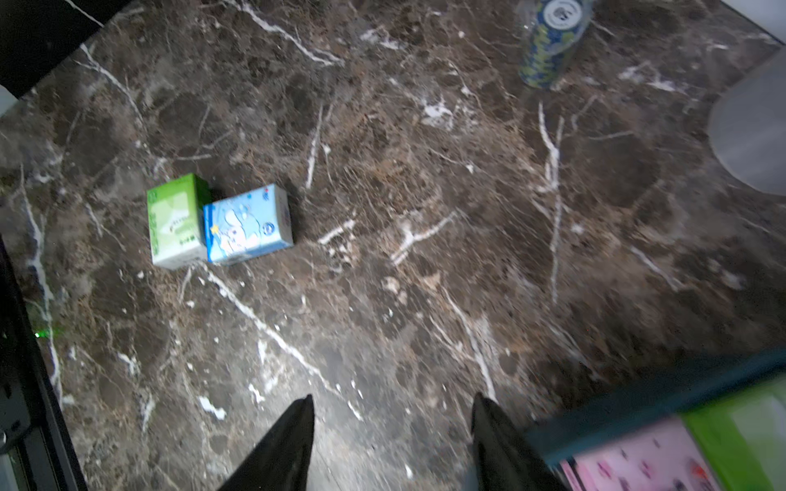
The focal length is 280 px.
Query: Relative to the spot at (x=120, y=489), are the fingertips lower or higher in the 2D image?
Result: The fingertips are higher in the 2D image.
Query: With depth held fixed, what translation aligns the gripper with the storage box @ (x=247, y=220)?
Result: 128 millimeters to the left / 1 millimeter up.
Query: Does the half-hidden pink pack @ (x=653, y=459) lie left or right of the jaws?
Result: Right.
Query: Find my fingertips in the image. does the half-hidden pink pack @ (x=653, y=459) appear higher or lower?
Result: The half-hidden pink pack @ (x=653, y=459) is lower in the image.
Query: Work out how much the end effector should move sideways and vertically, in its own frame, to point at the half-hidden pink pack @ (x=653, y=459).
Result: You'd move 139 millimeters to the right and 69 millimeters down.
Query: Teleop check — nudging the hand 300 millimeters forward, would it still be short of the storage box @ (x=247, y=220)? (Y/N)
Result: N.
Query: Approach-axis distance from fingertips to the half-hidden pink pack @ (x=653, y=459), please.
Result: About 23 millimeters.
